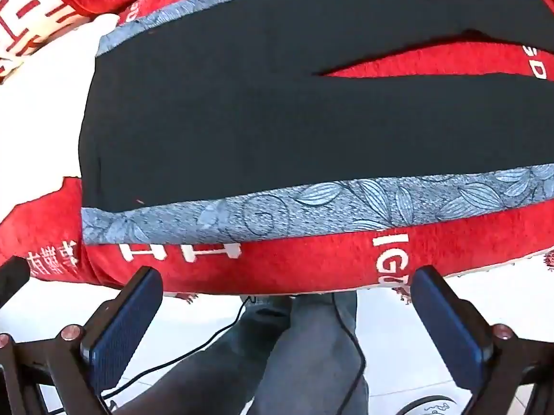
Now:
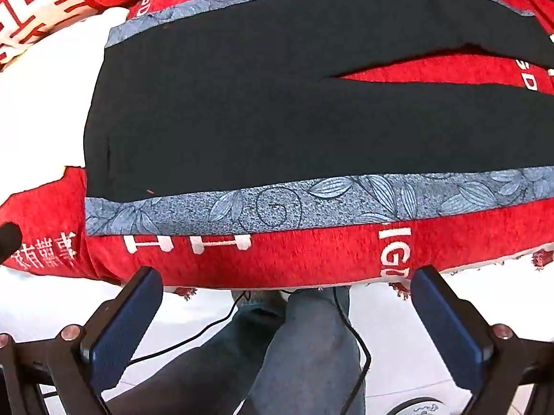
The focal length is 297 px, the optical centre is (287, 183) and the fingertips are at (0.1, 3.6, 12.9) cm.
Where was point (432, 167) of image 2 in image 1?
[430, 167]
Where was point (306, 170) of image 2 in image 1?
[293, 175]
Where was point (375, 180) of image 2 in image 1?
[367, 185]
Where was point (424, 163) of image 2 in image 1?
[422, 164]
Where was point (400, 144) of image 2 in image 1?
[394, 144]
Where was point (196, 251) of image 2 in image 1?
[188, 259]
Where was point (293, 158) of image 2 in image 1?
[279, 164]
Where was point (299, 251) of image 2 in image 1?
[289, 259]
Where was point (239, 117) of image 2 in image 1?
[224, 123]
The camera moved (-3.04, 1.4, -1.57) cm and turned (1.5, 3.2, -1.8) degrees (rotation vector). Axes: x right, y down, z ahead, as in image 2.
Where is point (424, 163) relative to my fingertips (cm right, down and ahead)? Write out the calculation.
Same point in image 1: (422, 164)
Lens distortion: too large to triangulate
Estimated depth ≈ 29.2 cm
Right of the camera ≈ 14.7 cm
Down from the camera ≈ -2.1 cm
From the fingertips = (right, down, depth) - fingertips = (14.7, -2.1, 29.2) - (0.1, 3.6, 12.9) = (14.6, -5.7, 16.3) cm
Would the fingertips close on that exact spot? no
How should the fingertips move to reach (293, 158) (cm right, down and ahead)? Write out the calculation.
Same point in image 1: (279, 164)
Lens distortion: small
Without the rotation = (279, 164) rotated by (-1.5, -3.2, 1.8) degrees = (263, 171)
Shift in x = 263 - 293 = -30 px
Pixels from centre = 263 - 287 = -24 px
Depth = (focal length × move right - pixels from centre × move ahead) / shift = (297 × (-3.04) - (-24) × (-1.57)) / (-30) = (-902.88 - 37.68) / (-30) = -940.56 / (-30) = 31.4 cm
Right of the camera = (x - centre x) × depth / focal length = (293 - 287) × 31.4 / 297 = 0.6 cm
Down from the camera = (y - centre y) × depth / focal length = (158 - 183) × 31.4 / 297 = -2.6 cm
From the fingertips = (right, down, depth) - fingertips = (0.6, -2.6, 31.4) - (0.1, 3.6, 12.9) = (0.5, -6.2, 18.5) cm
Would the fingertips close on that exact spot? no
